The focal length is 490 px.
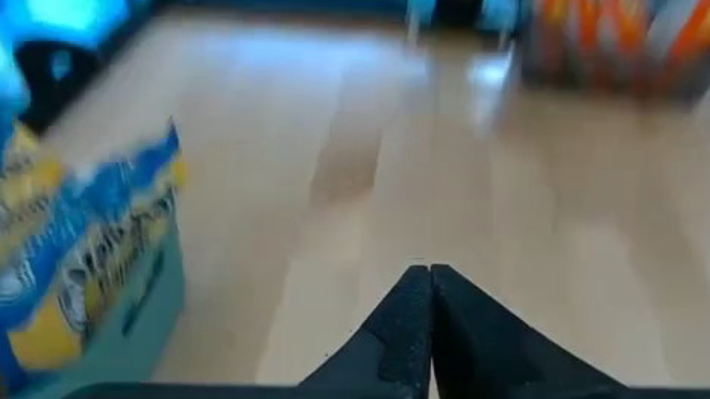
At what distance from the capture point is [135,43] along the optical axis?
21.66 inches

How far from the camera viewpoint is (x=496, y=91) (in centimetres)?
48.8

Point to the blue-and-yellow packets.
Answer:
(14, 248)

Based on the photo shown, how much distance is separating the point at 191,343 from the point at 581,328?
0.236 metres

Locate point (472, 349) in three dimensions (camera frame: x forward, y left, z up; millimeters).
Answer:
(69, -17, -21)

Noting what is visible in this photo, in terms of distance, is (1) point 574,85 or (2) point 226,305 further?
(1) point 574,85

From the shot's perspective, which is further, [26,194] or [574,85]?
[574,85]

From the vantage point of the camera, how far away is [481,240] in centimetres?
34.8

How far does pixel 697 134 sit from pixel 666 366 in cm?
26.2

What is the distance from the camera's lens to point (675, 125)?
447mm

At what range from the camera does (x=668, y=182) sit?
0.390 meters

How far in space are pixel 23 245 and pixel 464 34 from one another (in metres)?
0.491

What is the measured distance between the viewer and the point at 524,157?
41.5cm

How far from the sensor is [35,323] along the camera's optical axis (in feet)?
0.596

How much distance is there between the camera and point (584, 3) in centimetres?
43.6

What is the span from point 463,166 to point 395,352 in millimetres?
353

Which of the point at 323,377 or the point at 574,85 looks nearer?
the point at 323,377

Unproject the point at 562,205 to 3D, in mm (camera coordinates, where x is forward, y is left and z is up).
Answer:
(373, -161, -5)
